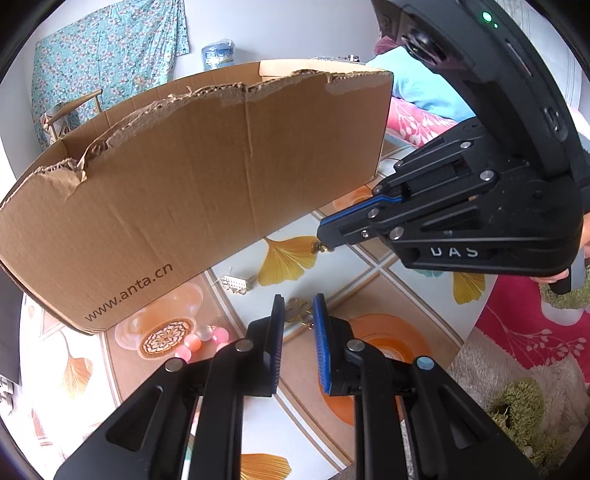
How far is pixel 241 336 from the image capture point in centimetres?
12.3

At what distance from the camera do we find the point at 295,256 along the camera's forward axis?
0.161 metres

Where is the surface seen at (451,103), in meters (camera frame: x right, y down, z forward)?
(0.329, -0.303, 0.319)

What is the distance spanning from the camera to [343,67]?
168 millimetres

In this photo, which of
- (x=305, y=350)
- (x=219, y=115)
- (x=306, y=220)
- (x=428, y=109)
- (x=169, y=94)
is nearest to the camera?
(x=219, y=115)

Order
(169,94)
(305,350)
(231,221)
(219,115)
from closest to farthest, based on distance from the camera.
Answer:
1. (219,115)
2. (305,350)
3. (231,221)
4. (169,94)

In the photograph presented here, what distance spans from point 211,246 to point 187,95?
95 millimetres

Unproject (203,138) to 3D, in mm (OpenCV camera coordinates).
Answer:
(-44, -52, 93)

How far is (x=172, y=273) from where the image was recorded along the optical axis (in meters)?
0.133

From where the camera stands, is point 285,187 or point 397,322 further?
point 285,187

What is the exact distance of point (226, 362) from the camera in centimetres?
6.8

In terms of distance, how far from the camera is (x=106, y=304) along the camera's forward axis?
0.106 metres

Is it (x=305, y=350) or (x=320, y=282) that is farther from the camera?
(x=320, y=282)

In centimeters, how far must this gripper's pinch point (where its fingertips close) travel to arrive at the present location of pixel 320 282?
2.6

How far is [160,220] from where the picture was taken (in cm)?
10.5

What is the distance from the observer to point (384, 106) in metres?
0.155

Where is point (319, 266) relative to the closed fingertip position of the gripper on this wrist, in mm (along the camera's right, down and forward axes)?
(17, -22, 24)

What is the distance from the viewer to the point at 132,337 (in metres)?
0.117

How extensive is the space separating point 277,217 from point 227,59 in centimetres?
190.2

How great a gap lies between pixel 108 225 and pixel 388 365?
13.5 cm

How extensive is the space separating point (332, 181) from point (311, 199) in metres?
0.023

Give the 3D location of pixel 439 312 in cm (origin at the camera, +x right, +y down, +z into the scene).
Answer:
(9.7, 4.3, 12.6)

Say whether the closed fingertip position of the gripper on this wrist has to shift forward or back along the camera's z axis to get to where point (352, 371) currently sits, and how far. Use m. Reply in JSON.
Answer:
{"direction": "back", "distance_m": 0.062}

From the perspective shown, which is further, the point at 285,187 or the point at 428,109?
the point at 428,109

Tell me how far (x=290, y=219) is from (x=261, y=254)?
38 millimetres

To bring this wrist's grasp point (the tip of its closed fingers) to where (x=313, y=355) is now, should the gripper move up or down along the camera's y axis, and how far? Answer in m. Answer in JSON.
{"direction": "down", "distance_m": 0.024}

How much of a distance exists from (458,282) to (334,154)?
13.8 cm
